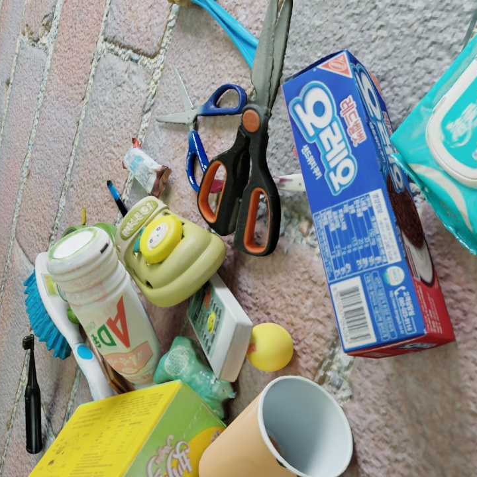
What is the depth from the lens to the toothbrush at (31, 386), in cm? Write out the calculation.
Opposite edges: (30, 334), (34, 454)
True size across the view ≈ 18.2 cm
Apparent size = √((34 - 30)² + (454 - 334)²) = 120 px
Focal length ≈ 610 px
Distance = focal length × true size / apparent size = 610 × 18.2 / 120 = 92.5 cm
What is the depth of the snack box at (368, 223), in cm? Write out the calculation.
Opposite edges: (317, 60), (403, 354)
True size across the view ≈ 21.1 cm
Apparent size = √((403 - 317)² + (354 - 60)²) = 306 px
Distance = focal length × true size / apparent size = 610 × 21.1 / 306 = 42.1 cm
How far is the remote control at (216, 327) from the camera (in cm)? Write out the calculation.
Opposite edges: (193, 294), (235, 380)
True size across the view ≈ 8.7 cm
Apparent size = √((235 - 193)² + (380 - 294)²) = 96 px
Distance = focal length × true size / apparent size = 610 × 8.7 / 96 = 55.3 cm
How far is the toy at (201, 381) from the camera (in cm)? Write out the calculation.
Opposite edges: (161, 357), (235, 397)
True size across the view ≈ 8.1 cm
Apparent size = √((235 - 161)² + (397 - 357)²) = 84 px
Distance = focal length × true size / apparent size = 610 × 8.1 / 84 = 58.8 cm
